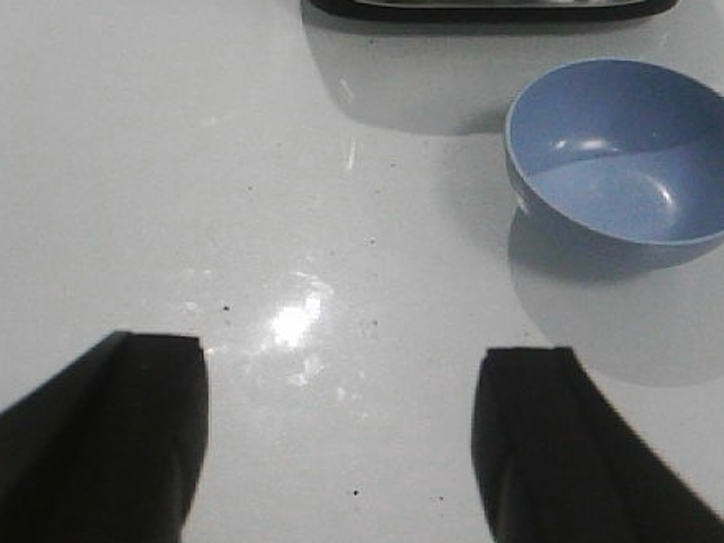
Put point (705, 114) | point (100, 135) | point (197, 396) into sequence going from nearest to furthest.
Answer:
1. point (197, 396)
2. point (705, 114)
3. point (100, 135)

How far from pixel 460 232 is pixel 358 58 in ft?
0.526

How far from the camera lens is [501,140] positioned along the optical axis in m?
0.502

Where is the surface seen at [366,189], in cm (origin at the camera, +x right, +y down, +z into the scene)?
(0.3, -4.9, 47.4)

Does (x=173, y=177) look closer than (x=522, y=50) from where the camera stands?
Yes

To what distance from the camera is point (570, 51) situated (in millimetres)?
550

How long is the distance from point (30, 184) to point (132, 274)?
95 millimetres

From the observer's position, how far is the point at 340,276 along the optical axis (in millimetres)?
438

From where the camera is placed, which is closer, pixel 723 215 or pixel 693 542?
pixel 693 542

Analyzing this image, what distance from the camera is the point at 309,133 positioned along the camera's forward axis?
49.9 cm

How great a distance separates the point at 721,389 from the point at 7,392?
0.348 meters

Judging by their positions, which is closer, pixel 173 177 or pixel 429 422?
pixel 429 422

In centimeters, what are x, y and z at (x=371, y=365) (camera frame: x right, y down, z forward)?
(0.5, 4.7, 40.9)

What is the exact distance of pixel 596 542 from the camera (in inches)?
3.12

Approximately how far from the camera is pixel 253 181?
477 millimetres

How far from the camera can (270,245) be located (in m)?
0.449

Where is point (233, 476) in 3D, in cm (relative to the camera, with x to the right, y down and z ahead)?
(-5.8, 9.3, 37.6)

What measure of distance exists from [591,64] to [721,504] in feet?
0.787

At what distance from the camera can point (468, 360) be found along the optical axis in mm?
412

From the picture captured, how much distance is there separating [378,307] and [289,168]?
0.366 feet

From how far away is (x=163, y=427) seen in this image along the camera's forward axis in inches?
3.81

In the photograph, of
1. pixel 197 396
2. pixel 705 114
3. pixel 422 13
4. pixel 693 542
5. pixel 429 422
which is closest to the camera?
pixel 693 542

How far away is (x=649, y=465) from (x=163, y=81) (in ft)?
1.596
